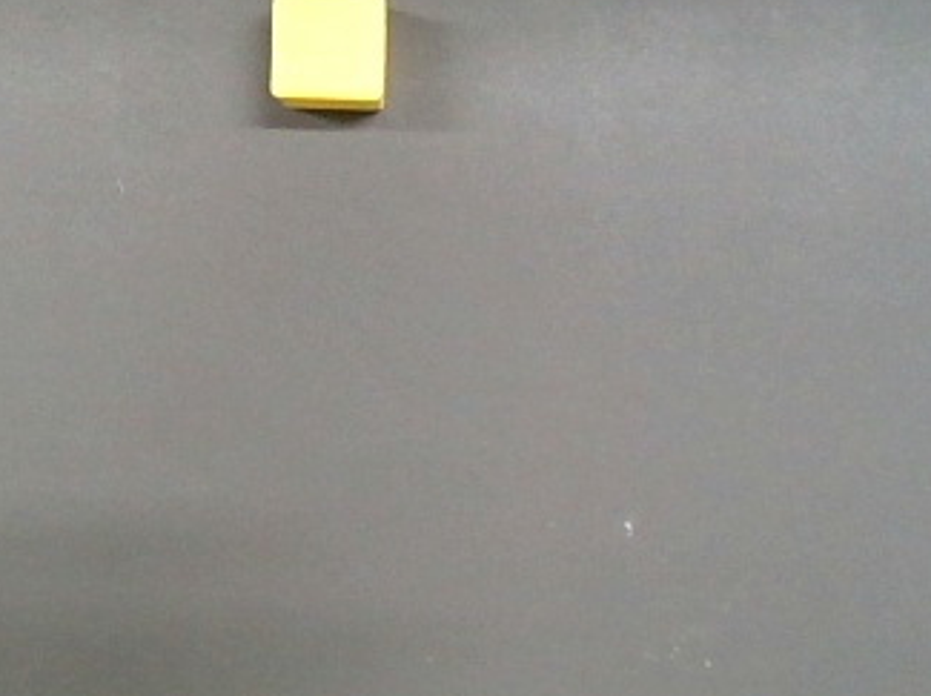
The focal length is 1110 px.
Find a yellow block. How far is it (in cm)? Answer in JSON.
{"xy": [327, 27], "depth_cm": 49.1}
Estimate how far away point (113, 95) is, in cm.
54.7
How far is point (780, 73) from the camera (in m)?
0.530
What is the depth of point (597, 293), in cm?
55.0
